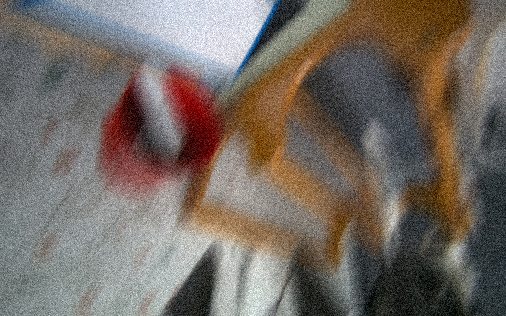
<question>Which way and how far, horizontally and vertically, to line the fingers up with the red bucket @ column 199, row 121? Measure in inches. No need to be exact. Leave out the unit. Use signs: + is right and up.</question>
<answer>[-3, 1]</answer>
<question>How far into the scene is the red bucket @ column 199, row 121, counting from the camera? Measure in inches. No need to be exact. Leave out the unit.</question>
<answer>9</answer>
